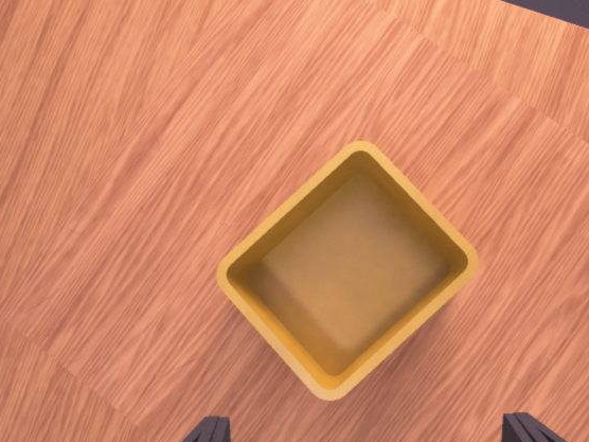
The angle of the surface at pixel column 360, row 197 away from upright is 90°.
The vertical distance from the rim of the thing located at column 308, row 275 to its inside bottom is 59 mm.
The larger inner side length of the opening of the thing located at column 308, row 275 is 116 mm.
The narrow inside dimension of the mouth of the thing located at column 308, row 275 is 97 mm.
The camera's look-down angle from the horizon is 79°.
